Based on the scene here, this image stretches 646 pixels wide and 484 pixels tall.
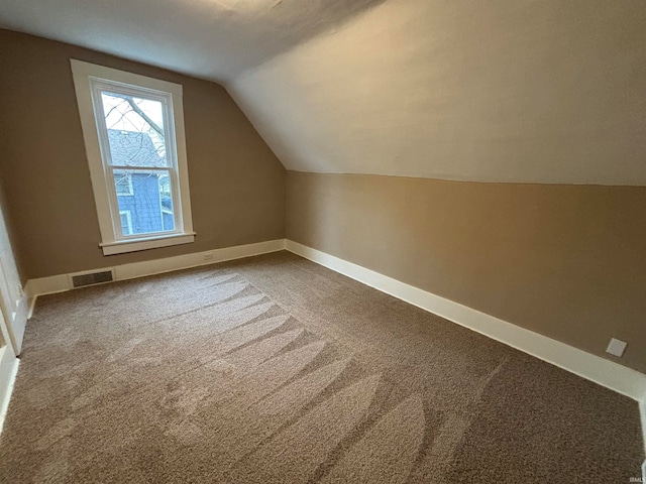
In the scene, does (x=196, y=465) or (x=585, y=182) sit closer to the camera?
(x=196, y=465)

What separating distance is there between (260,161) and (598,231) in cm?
340

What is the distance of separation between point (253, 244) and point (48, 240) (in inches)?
81.9

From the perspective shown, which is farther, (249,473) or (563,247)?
(563,247)

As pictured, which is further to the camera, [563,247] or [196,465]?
[563,247]

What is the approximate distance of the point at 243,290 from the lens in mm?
2791

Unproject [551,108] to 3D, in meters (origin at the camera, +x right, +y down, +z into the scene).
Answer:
(1.21, -0.71, 1.44)

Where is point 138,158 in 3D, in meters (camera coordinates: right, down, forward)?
(-1.93, -0.87, 2.85)

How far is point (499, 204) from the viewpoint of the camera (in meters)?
2.08

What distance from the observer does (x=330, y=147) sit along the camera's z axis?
2920 millimetres

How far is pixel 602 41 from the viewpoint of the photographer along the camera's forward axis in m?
1.11

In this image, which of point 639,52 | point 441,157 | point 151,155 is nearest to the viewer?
point 639,52

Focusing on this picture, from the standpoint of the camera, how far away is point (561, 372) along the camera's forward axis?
1.86m

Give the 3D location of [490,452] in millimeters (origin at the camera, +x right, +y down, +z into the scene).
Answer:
(795, 1001, 1291)

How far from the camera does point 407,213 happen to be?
8.77 ft

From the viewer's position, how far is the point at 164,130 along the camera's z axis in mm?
2957

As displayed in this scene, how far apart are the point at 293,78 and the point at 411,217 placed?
1.65 m

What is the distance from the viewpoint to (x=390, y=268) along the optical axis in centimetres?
290

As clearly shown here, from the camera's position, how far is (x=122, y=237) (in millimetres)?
2869

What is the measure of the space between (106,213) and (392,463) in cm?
316

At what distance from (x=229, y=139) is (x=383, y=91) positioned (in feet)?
6.98

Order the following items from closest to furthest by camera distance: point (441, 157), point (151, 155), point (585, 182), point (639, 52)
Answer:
point (639, 52), point (585, 182), point (441, 157), point (151, 155)

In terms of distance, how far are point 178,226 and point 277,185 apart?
1.43m
